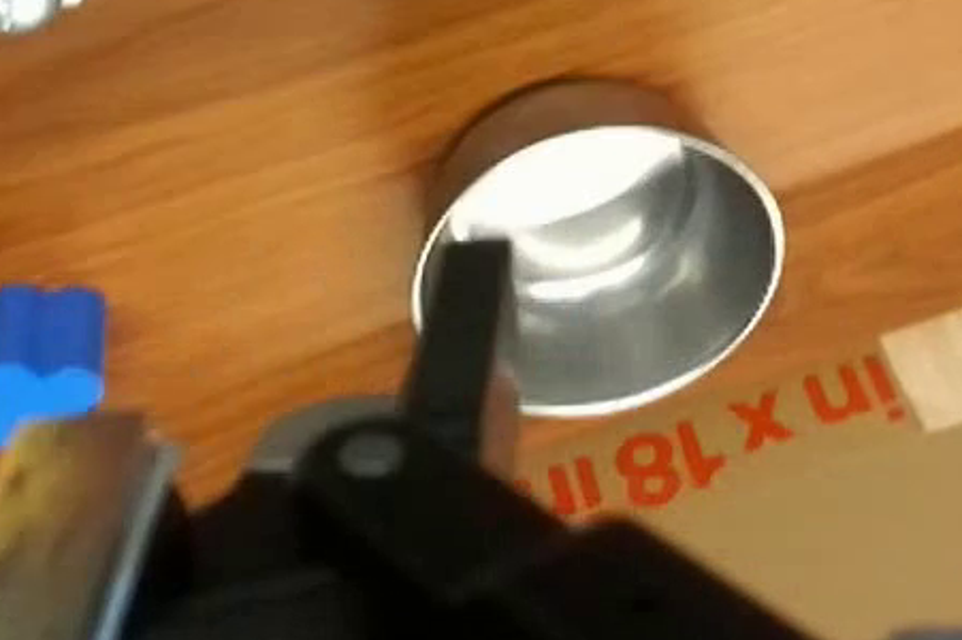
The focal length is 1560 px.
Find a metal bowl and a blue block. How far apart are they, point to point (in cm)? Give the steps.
Metal bowl: pixel (634, 214), depth ~ 53.7 cm
Blue block: pixel (45, 321), depth ~ 48.9 cm
Offset in the image plane ~ 18.5 cm
Depth offset = 53.7 - 48.9 = 4.8 cm
Distance = sqrt(offset in the image plane**2 + depth offset**2) = sqrt(18.5**2 + 4.8**2) = 19.1 cm
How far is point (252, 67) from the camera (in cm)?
47.6
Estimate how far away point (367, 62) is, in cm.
48.5
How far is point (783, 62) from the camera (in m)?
0.524
